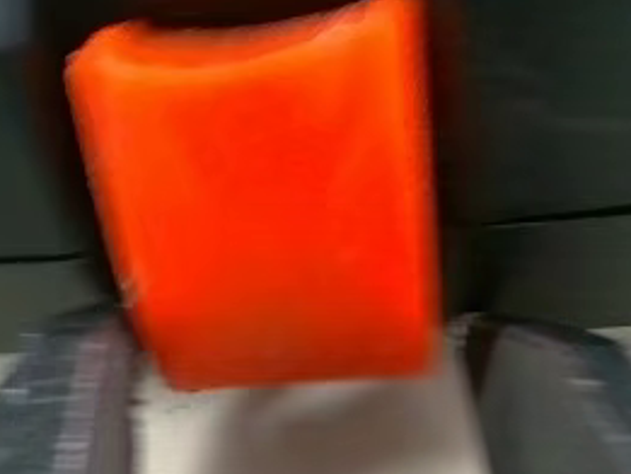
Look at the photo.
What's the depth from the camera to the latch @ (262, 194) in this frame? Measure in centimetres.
8.2
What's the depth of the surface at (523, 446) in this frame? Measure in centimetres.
8.5
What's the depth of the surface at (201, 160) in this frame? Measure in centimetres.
8.0
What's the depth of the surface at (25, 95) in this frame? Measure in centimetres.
8.5
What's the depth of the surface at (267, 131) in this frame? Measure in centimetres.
7.9
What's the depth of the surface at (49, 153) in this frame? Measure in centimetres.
9.0
